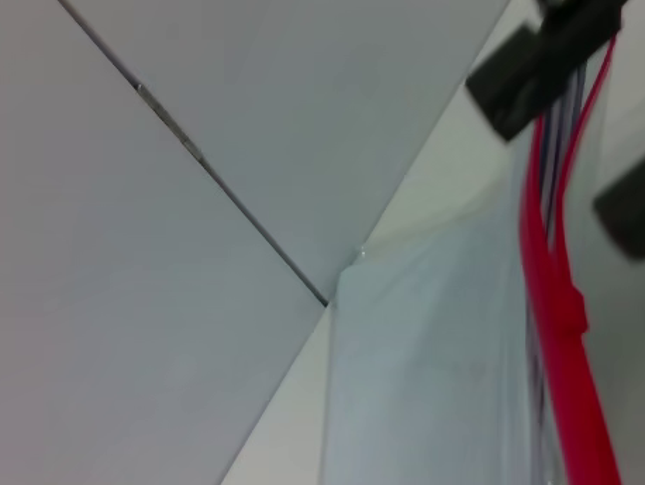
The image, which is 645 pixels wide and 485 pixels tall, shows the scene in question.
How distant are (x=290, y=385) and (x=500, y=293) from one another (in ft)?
0.374

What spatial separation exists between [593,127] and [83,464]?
0.289m

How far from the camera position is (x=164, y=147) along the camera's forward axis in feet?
1.193

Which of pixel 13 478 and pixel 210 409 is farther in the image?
pixel 210 409

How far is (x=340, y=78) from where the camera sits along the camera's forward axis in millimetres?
437

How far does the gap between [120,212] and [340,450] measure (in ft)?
0.469

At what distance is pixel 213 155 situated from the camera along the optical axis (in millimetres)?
383

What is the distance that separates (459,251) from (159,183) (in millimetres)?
153

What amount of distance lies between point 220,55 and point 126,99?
0.053 m

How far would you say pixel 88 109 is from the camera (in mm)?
336

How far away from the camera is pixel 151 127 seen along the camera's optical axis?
35.8 cm

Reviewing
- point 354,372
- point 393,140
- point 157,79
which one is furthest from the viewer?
point 393,140

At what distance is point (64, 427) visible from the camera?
34.7 cm

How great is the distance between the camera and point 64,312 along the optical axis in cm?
34.0

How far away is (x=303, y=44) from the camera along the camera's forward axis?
0.416 meters

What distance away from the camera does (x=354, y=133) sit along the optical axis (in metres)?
0.452

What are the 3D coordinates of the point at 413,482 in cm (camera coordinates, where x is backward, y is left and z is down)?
(-35.2, -3.7, 9.8)

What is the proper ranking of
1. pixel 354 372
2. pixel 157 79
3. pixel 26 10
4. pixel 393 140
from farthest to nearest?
1. pixel 393 140
2. pixel 354 372
3. pixel 157 79
4. pixel 26 10

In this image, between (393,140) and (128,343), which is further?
(393,140)

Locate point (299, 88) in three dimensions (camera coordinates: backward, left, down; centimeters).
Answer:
(-41.7, 1.1, -7.5)

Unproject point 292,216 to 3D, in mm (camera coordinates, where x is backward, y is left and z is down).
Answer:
(-426, 15, -13)

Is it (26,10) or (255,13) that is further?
(255,13)

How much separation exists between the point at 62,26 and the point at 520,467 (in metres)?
0.241
